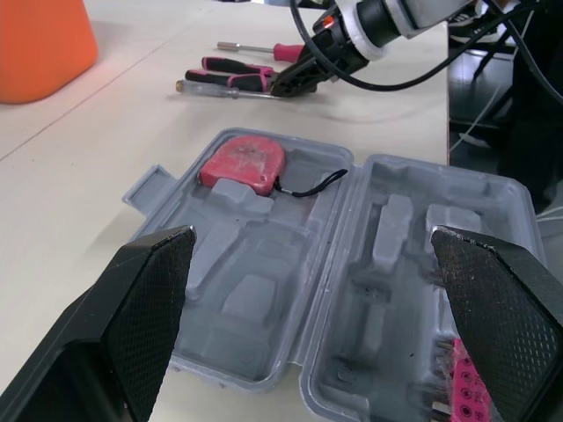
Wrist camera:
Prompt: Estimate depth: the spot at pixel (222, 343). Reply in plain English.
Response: The depth is 18.7 cm.

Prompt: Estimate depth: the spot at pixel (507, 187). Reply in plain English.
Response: Somewhere near 25.6 cm.

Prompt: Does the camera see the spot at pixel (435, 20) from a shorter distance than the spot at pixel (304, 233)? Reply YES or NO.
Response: NO.

